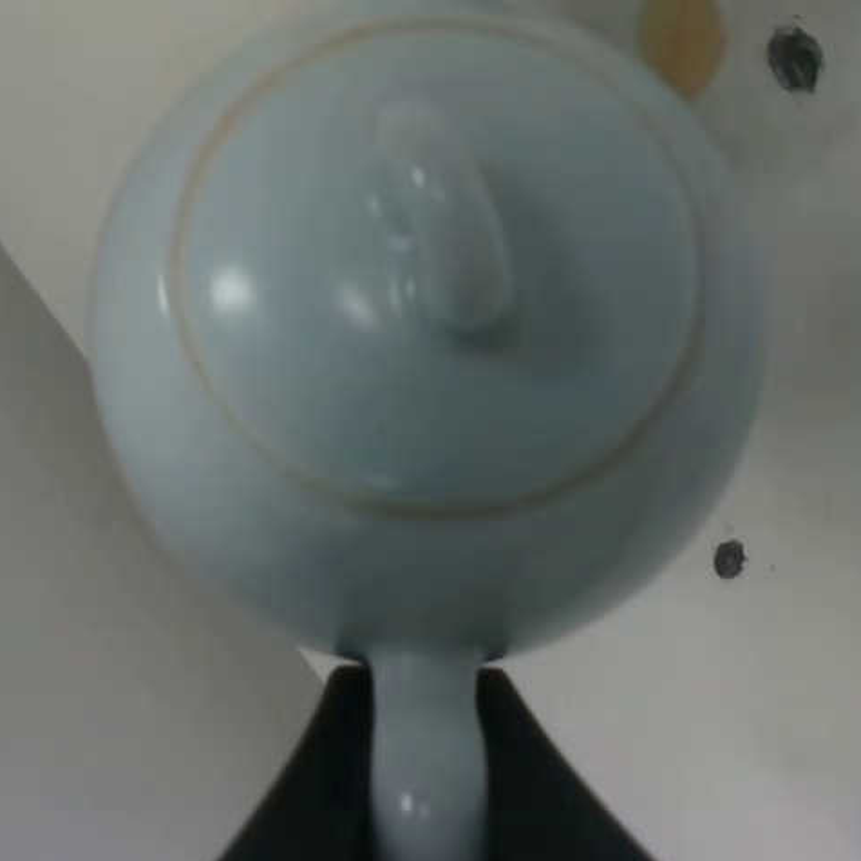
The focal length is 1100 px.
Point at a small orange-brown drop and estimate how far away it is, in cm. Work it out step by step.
Position in the image: (682, 31)
Edges: (641, 48), (724, 48)
Span in the image = 724 - 641 = 83 px
Actual span ≈ 1.4 cm
Depth = focal length × actual span / span in the image = 1100 × 1.4 / 83 = 18.6 cm
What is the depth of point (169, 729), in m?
0.415
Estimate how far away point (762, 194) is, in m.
0.192
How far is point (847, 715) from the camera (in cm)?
25.2
